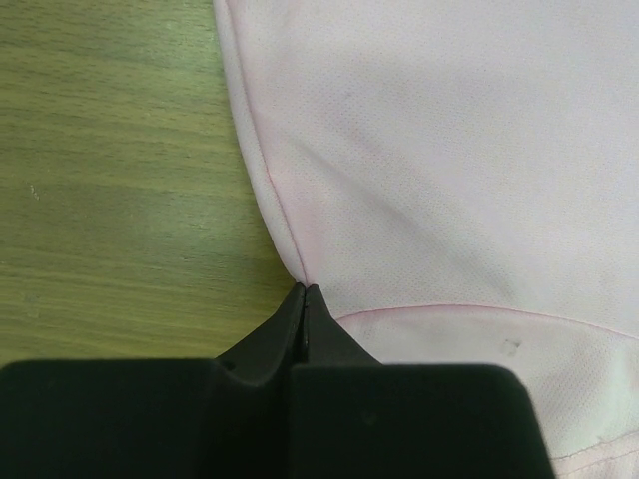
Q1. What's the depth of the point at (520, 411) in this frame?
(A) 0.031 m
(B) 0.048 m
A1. A

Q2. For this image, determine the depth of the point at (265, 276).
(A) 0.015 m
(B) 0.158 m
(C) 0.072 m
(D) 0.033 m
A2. B

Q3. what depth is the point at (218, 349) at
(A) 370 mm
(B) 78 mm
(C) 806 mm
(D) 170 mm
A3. D

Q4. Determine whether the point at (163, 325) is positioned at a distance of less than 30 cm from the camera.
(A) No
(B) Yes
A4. B

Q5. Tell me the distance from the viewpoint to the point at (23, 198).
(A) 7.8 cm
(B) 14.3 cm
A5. B

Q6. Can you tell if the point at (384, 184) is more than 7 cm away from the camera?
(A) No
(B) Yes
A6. B

